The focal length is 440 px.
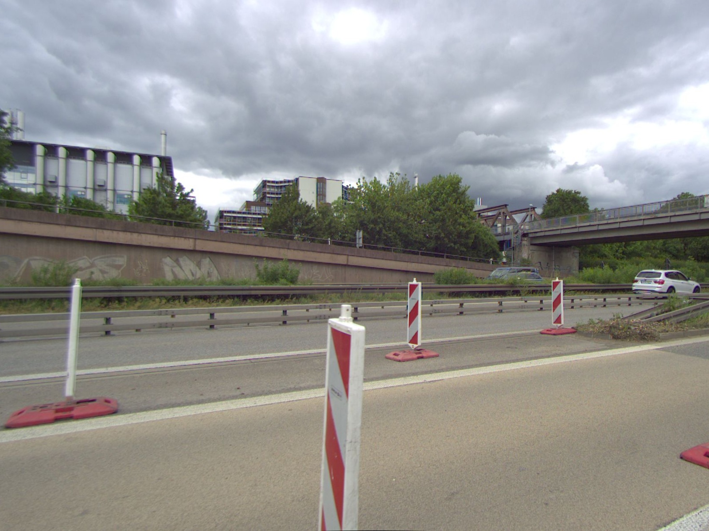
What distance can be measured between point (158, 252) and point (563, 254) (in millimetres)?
52043

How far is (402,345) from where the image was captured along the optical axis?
24.6 feet

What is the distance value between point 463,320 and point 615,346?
4.52 m

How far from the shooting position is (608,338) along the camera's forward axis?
9116mm

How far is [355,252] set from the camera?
30999 mm

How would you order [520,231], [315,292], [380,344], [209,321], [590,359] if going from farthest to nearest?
[520,231] > [315,292] > [209,321] > [380,344] > [590,359]

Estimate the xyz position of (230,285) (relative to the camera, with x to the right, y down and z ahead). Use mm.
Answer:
(-4306, 664, 15470)

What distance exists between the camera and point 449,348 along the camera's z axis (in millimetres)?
7982

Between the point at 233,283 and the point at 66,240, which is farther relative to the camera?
the point at 66,240

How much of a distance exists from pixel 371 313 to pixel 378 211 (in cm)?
3231

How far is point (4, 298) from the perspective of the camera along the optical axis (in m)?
12.7

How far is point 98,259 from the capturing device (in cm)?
2429

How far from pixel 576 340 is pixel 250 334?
6884mm

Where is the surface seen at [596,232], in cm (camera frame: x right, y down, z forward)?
(2693, -347, 4725)

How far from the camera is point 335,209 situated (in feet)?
169

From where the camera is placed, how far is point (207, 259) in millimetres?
26896

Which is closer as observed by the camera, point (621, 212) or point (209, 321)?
point (209, 321)

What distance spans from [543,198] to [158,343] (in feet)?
235

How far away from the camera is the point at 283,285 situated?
53.5ft

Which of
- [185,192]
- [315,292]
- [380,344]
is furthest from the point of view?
[185,192]

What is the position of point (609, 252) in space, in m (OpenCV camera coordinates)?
(43.00, -2.07, 71.50)

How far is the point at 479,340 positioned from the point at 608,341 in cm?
260

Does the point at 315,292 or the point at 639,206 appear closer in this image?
the point at 315,292
